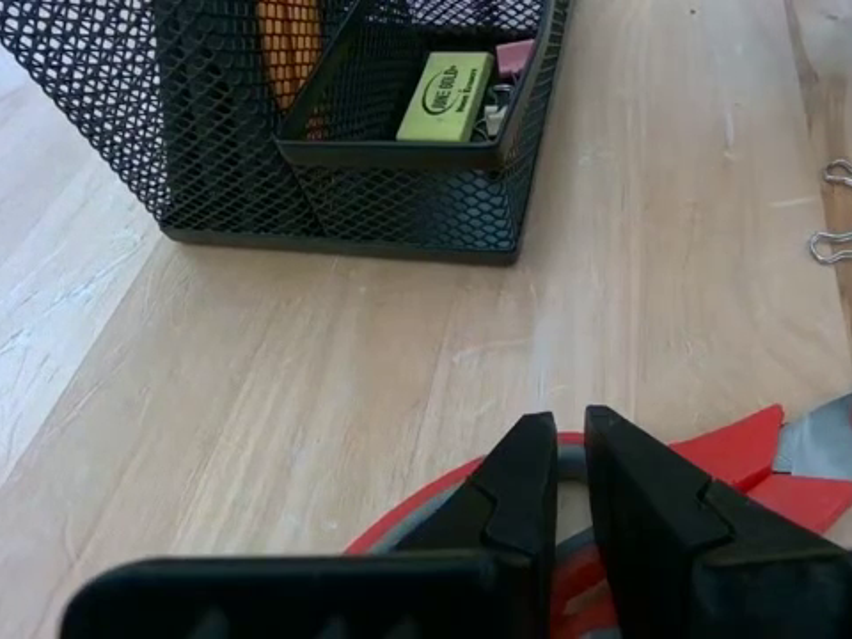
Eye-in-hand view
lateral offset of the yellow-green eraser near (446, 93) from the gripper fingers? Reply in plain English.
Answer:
For the fingers to line up with the yellow-green eraser near (446, 93), the hand should shift 0.032 meters to the left.
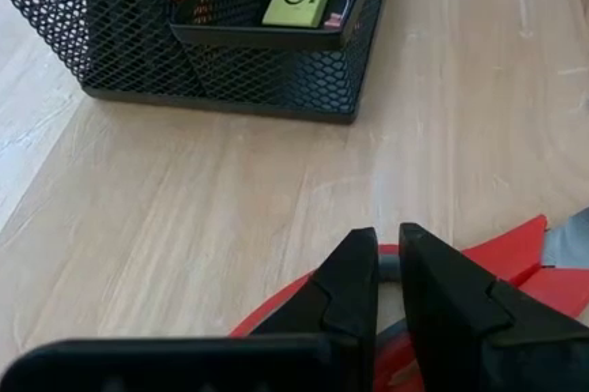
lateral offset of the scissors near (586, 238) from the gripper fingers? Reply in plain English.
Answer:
For the fingers to line up with the scissors near (586, 238), the hand should shift 0.053 meters to the right.
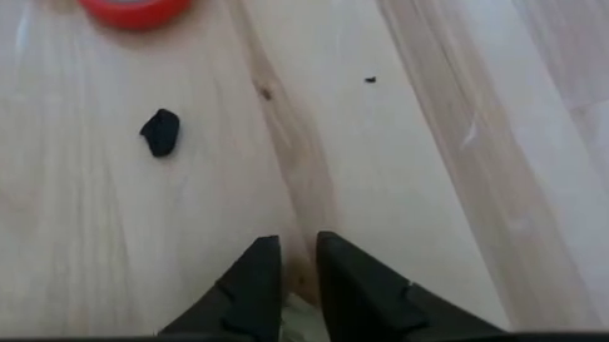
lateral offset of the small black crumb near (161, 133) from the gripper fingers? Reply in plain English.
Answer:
For the fingers to line up with the small black crumb near (161, 133), the hand should shift 0.035 meters to the left.
